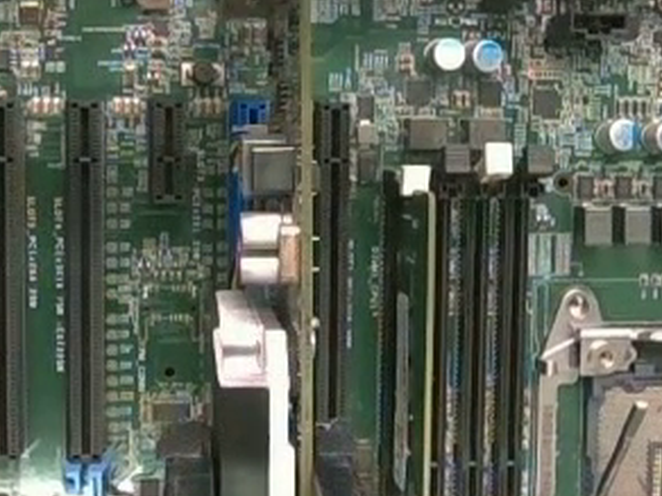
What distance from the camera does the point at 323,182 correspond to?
0.227 metres

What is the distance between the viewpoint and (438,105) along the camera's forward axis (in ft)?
0.775

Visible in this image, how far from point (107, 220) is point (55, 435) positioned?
0.190 ft

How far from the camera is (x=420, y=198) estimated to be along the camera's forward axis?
0.215 metres

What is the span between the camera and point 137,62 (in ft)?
0.723

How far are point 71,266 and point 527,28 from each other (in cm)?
13.4

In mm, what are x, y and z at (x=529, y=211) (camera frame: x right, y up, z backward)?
(51, 10, -243)

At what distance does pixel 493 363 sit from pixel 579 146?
62mm

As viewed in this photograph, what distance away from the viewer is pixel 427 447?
0.243 metres

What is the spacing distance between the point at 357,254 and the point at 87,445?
85 mm

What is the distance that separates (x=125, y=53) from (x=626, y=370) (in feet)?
0.515

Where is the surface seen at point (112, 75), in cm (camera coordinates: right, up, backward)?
(-5.5, 4.4, -22.0)

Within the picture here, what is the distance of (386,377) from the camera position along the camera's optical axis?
0.239 m

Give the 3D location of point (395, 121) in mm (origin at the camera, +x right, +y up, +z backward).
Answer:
(16, 33, -235)

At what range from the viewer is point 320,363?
0.772ft

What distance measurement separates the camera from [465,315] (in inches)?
9.51

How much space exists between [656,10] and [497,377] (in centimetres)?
10.6

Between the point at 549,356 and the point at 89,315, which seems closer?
the point at 89,315

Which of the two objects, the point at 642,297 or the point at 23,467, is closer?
the point at 23,467

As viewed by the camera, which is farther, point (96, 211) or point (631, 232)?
point (631, 232)

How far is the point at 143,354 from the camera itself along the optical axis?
230mm
